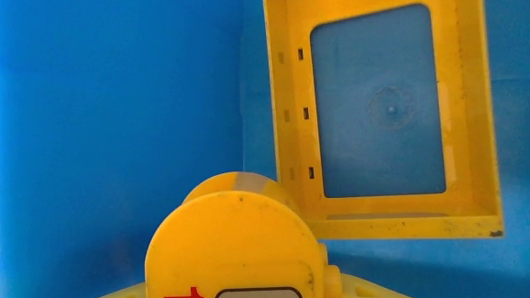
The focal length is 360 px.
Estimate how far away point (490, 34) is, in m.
0.123
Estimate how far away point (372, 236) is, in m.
0.111
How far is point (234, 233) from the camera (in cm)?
7.2
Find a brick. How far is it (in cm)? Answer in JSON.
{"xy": [236, 282], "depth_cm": 7.2}
